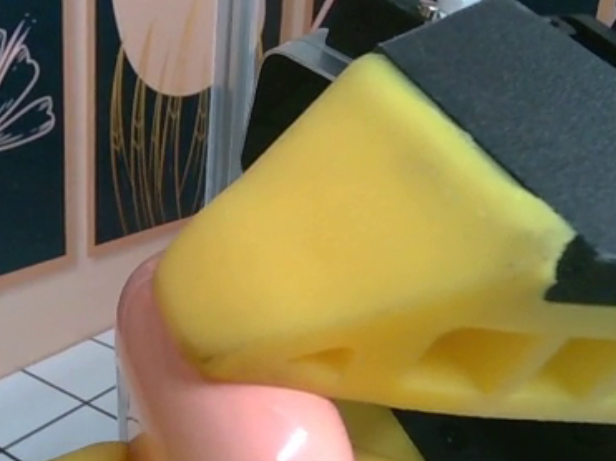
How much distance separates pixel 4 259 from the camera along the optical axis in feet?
2.008

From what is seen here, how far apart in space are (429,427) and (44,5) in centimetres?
59.2

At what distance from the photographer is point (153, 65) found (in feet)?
2.460

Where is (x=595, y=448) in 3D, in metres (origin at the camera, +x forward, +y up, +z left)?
(0.125, -0.039, -0.051)

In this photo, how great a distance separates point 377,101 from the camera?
7.4 cm

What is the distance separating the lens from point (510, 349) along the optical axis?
0.070 meters

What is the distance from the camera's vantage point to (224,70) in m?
0.855

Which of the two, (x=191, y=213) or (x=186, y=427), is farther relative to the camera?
(x=191, y=213)

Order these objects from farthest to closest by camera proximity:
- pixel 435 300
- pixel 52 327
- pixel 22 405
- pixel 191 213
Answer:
pixel 191 213
pixel 52 327
pixel 22 405
pixel 435 300

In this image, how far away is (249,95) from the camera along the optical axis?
2.859 ft

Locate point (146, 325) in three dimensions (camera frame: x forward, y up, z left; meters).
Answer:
(0.073, -0.011, 0.018)

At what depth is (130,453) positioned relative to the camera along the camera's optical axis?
0.278 ft

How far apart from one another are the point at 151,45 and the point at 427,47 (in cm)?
71.2

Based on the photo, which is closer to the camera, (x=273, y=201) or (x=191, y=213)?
(x=273, y=201)

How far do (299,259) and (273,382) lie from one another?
0.043 feet

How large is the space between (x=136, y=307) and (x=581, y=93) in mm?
58

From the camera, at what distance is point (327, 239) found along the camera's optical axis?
0.223ft

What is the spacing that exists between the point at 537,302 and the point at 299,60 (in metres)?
0.111

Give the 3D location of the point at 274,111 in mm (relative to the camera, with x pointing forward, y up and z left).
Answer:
(172, 31, 9)

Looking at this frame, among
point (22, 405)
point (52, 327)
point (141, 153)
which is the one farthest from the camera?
point (141, 153)

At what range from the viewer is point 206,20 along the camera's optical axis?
0.822 metres

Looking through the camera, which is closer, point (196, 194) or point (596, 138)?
point (596, 138)
